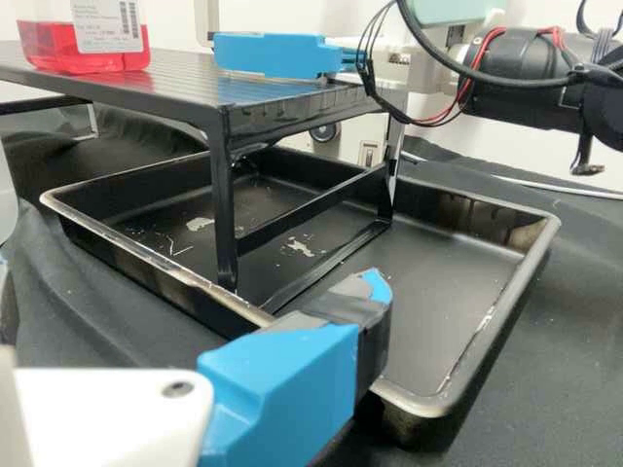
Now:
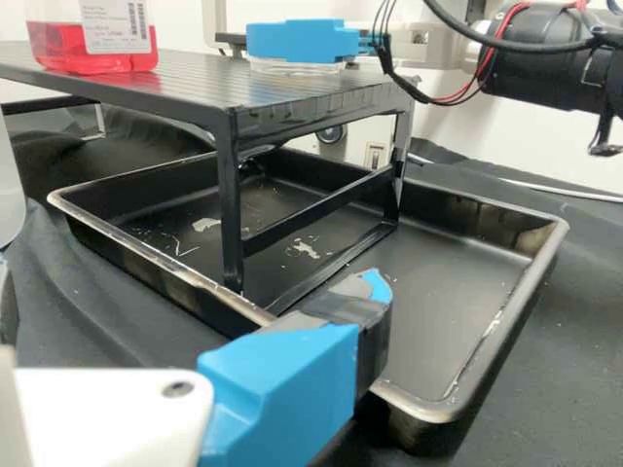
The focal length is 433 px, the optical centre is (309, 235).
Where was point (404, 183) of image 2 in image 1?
[398, 181]
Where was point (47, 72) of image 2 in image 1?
[38, 72]
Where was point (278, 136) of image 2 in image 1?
[271, 134]
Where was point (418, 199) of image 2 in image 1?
[411, 197]
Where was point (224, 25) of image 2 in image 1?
[217, 24]
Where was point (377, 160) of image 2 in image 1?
[371, 158]
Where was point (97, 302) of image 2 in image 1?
[91, 302]
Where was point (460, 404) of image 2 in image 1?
[453, 398]
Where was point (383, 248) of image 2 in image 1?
[377, 246]
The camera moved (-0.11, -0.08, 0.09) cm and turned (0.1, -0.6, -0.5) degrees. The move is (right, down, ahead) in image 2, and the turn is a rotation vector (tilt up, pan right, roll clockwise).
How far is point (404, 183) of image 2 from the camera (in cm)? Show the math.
Match in image 1: (398, 181)
Lens distortion: small
Without the rotation = (398, 181) rotated by (-0.1, 0.6, 0.5) degrees = (403, 182)
Shift in x = 403 − 404 = -1 px, too small to triangulate
Depth by eye ≈ 45.8 cm
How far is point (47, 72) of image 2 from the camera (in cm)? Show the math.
Match in image 1: (38, 72)
Lens distortion: small
Without the rotation = (38, 72) rotated by (-0.1, 0.6, 0.5) degrees = (46, 72)
Shift in x = 46 − 47 = -1 px, too small to triangulate
Depth by eye ≈ 31.7 cm
